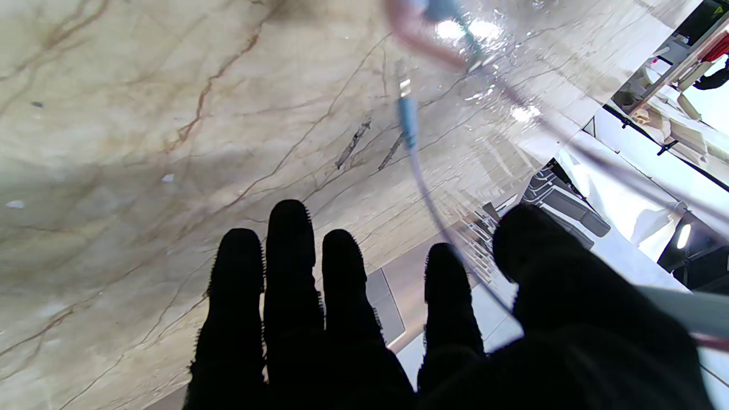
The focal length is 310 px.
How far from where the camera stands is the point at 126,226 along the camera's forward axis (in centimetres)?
14.9

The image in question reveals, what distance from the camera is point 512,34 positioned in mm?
241

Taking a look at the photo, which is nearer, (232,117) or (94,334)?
(232,117)

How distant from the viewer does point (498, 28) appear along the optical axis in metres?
0.222

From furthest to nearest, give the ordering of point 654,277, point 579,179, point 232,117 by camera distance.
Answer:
point 579,179, point 654,277, point 232,117

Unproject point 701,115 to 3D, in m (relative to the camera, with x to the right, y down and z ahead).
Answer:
(2.437, -0.649, 2.196)

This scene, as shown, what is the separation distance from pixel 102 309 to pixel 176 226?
73 millimetres

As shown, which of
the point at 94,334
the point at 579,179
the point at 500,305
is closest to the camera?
the point at 94,334

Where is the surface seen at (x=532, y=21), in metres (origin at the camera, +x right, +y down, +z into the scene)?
(0.134, -0.146, 0.246)

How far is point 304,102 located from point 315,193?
8.7 centimetres

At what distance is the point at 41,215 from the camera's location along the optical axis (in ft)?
0.392

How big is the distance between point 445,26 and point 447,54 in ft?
0.080

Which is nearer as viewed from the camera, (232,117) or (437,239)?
(232,117)

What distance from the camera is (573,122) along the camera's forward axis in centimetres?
68.2

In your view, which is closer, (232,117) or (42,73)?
(42,73)

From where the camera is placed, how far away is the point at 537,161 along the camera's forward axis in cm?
77.0

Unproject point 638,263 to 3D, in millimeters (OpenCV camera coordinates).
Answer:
(906, 195, 1015)

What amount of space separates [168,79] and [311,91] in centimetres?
6.5

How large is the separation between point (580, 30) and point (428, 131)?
0.687 ft

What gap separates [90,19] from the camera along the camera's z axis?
8.7cm

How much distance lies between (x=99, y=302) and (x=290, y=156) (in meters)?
0.137

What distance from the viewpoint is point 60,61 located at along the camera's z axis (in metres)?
0.090

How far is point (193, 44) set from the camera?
109 millimetres
